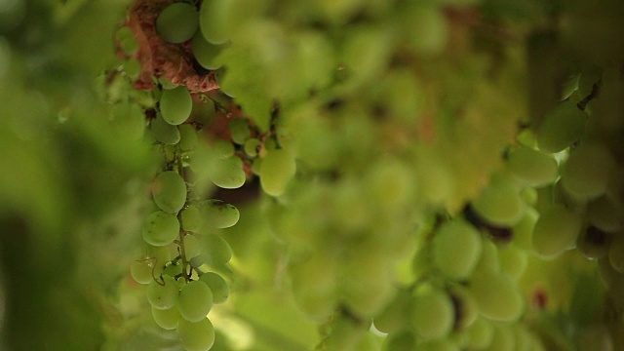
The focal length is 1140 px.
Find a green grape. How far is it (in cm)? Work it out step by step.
Pixel: (450, 251)
Edges: (455, 278), (457, 220)
Size in the image = sqrt((457 - 455)^2 + (278 - 220)^2) = 58 px
Physical size ≈ 1.8 cm
Distance from the camera = focal length * physical size / size in the image = 1140 * 1.8 / 58 = 35.4 cm
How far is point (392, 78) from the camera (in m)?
0.315
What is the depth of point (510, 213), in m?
0.367
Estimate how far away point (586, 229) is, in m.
0.401
